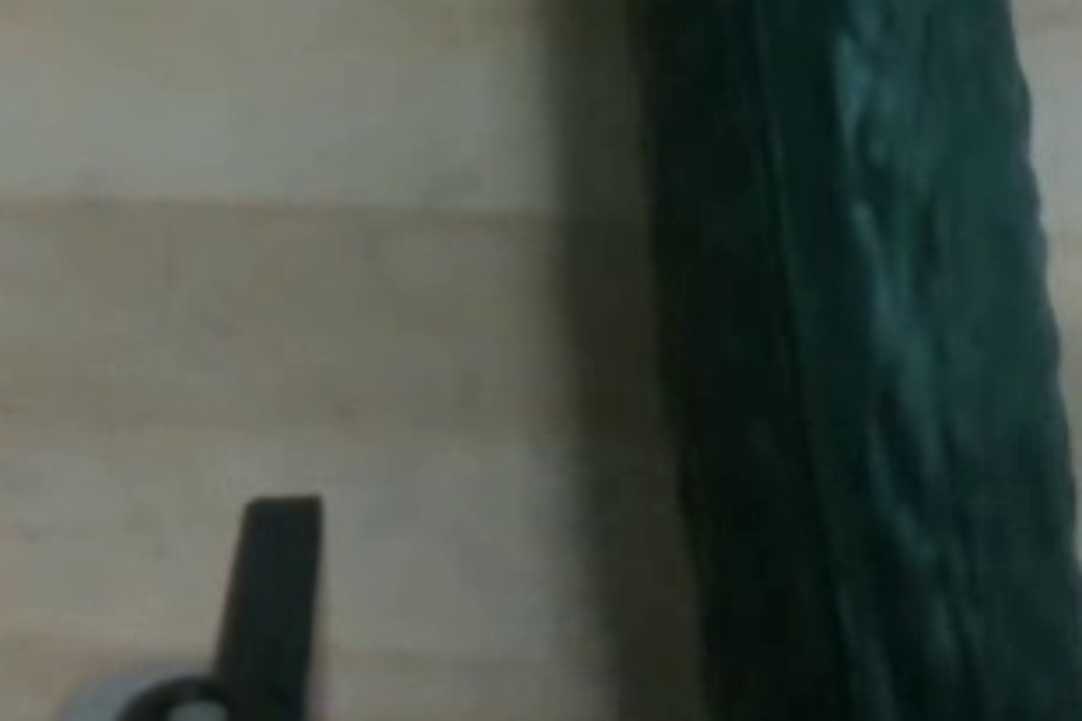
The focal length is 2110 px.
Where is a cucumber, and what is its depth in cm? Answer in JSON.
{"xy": [859, 341], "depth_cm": 19.3}
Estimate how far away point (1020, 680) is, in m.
0.188
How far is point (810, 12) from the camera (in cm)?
20.0
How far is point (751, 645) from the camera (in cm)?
19.6
